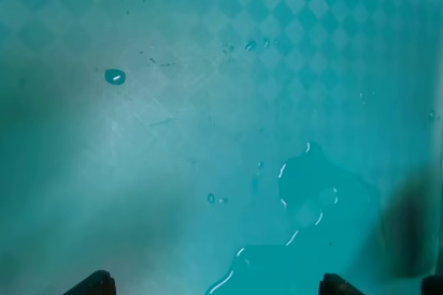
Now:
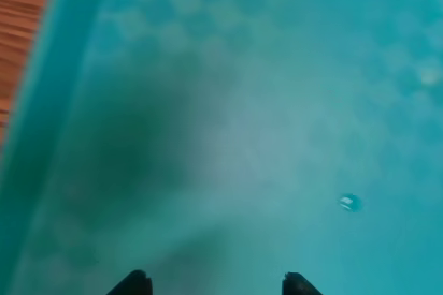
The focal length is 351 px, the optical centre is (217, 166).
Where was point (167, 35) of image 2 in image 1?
out of view
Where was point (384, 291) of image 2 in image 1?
[196, 158]
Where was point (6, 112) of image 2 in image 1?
out of view
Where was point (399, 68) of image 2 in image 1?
out of view
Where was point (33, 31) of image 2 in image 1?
out of view
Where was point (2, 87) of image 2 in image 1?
out of view
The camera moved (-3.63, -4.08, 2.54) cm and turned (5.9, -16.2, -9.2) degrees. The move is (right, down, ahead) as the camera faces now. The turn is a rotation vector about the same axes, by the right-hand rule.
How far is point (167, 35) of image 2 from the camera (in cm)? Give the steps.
Same point in image 1: out of view, so can't triangulate
Depth ≈ 14.7 cm
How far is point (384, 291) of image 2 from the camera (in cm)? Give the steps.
Same point in image 1: (196, 158)
Lens distortion: small
With the camera's turn undone = (196, 158) rotated by (-5.9, 16.2, 9.2) degrees = (295, 199)
Shift in y = 199 - 291 = -92 px
Pixels from centre = 199 - 166 = 33 px
Depth = (focal length × move down - pixels from centre × move ahead) / shift = (351 × (-4.08) - 33 × 2.54) / (-92) = (-1432.08 - 83.82) / (-92) = -1515.9 / (-92) = 16.5 cm
